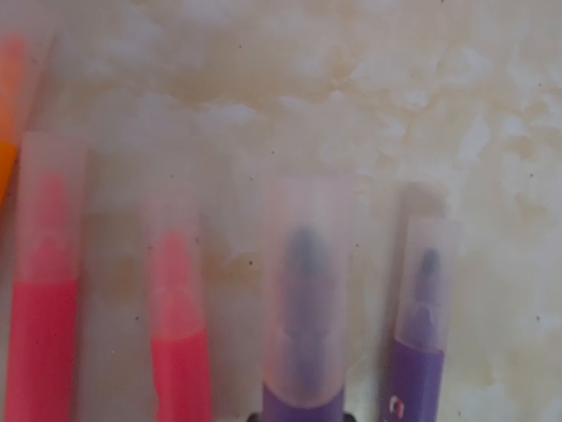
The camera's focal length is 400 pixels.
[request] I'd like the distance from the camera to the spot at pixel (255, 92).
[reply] 12.1 cm
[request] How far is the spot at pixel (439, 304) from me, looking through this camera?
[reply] 12.6 cm
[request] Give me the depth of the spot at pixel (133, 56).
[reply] 11.8 cm
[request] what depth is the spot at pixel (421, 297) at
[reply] 12.6 cm
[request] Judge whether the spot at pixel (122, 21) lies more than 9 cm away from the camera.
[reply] Yes
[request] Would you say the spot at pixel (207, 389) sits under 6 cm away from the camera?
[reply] No
